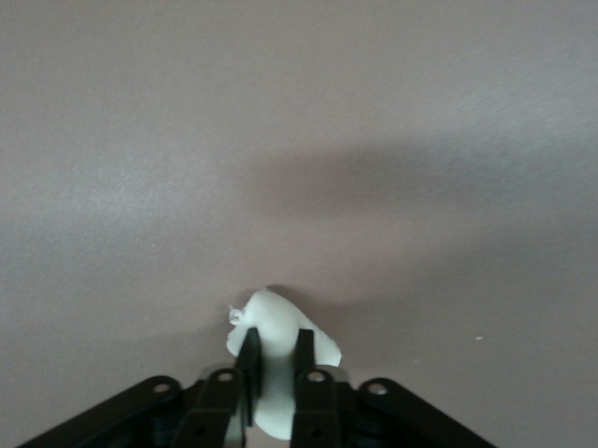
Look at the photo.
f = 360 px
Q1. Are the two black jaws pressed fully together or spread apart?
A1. The jaws are spread apart, with a gap between them.

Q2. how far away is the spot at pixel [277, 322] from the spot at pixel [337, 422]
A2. 6.0 cm

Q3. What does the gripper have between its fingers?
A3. a smooth white rounded object

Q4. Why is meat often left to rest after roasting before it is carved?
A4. Resting helps the meat hold on to its juices when it is cut.

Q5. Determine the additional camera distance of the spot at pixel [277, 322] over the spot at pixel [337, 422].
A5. 5.6 cm

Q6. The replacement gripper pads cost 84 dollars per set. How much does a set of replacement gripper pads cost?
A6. 84 dollars

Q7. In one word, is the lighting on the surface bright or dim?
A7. Dim

